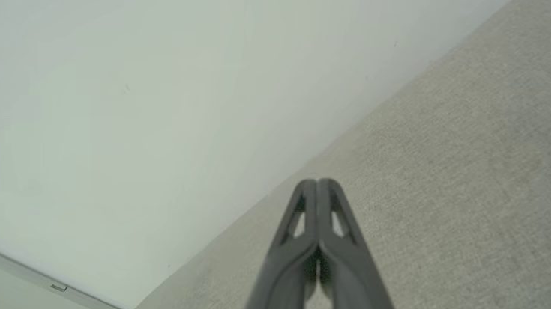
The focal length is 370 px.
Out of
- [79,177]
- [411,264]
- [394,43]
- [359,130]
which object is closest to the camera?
[411,264]

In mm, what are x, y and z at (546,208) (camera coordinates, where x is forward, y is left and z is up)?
(178, -143, -28)

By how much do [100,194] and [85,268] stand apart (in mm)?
284

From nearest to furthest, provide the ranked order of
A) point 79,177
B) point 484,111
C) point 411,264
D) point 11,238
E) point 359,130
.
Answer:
point 411,264 → point 484,111 → point 359,130 → point 79,177 → point 11,238

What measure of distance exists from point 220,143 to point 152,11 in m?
0.249

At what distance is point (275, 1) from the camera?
566mm

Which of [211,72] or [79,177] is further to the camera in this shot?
[79,177]

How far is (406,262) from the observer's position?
22.9cm

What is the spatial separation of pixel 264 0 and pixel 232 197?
0.397m

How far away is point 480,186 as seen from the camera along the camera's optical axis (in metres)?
0.220

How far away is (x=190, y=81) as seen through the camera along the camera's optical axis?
2.148 ft

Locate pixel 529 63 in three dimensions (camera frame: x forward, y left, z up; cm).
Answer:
(25.9, -19.1, 6.9)

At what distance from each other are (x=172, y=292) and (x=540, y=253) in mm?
536

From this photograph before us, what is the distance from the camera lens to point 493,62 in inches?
11.65

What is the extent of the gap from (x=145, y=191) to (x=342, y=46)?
0.508 m

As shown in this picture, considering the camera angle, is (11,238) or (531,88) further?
(11,238)

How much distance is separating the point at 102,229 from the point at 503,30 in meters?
0.883

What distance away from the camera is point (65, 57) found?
26.04 inches

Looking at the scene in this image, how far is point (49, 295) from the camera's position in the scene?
3.407 ft

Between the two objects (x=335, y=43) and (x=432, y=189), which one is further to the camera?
(x=335, y=43)

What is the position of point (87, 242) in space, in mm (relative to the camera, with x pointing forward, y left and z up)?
(920, 452, -214)

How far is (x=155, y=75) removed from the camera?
2.162 ft

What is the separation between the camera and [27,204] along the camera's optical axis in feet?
2.849
